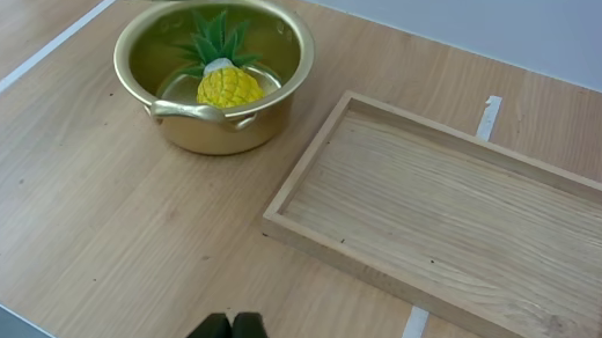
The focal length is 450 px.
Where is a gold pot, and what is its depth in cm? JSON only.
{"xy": [148, 63], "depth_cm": 41.1}
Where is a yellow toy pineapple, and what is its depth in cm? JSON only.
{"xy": [228, 86], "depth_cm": 37.1}
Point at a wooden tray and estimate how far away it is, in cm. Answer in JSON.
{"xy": [516, 248], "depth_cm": 34.7}
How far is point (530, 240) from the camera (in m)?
0.351
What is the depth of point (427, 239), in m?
0.350
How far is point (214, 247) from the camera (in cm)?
35.2
